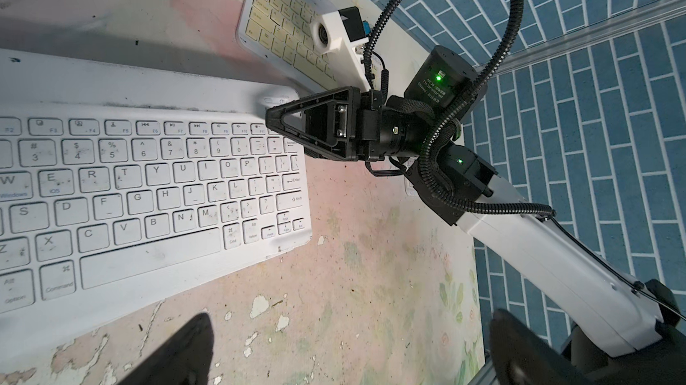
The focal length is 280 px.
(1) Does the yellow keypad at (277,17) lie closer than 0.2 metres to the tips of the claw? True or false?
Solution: False
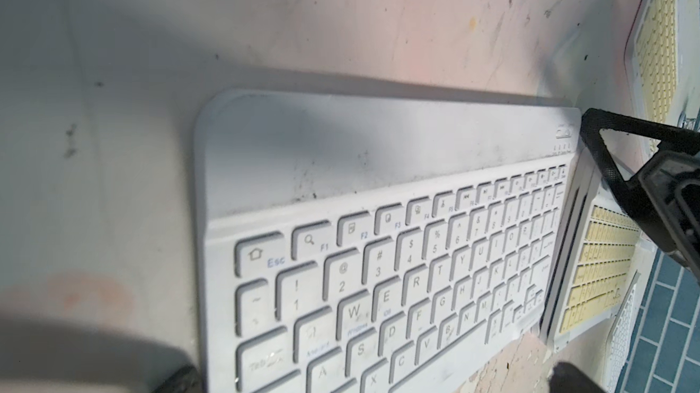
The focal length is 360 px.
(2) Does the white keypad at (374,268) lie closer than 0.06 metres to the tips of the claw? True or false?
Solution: True
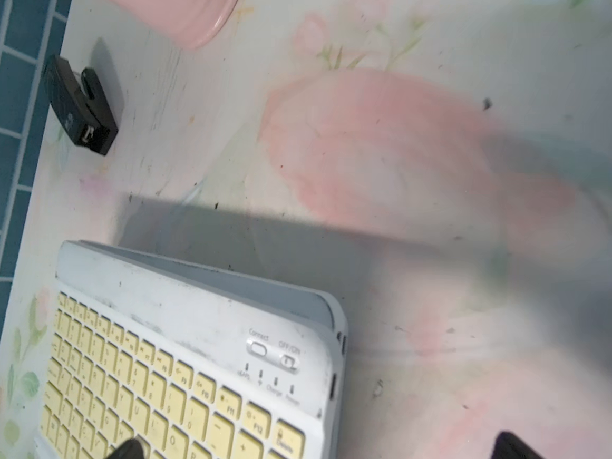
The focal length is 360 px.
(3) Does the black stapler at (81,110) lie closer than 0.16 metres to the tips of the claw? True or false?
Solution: False
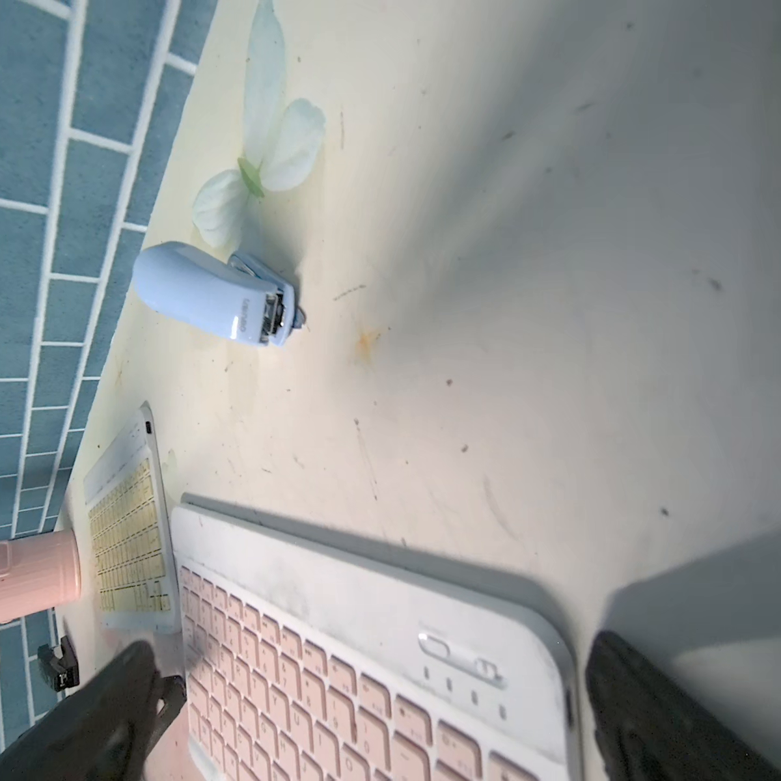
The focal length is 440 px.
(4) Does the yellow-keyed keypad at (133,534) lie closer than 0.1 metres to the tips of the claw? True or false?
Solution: False
